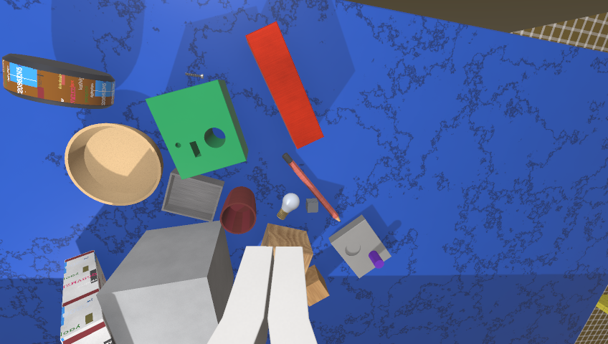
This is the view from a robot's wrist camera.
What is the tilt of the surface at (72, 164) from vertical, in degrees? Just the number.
9

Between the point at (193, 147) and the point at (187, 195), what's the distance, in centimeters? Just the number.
10

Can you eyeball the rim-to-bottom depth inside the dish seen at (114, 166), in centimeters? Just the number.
2

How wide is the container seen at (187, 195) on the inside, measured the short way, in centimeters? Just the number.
5

